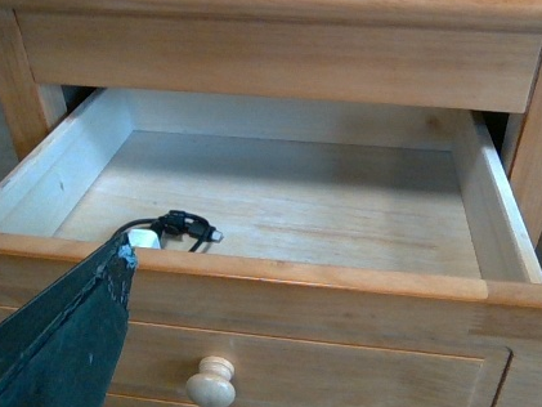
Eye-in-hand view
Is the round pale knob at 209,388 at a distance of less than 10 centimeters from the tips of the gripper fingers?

Nope.

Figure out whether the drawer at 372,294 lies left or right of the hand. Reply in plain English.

To center on the drawer at 372,294, the arm must translate right.

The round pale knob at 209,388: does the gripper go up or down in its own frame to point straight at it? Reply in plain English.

For pointing at the round pale knob at 209,388, the required vertical shift in gripper coordinates is down.

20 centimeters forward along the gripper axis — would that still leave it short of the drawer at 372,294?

Nope.

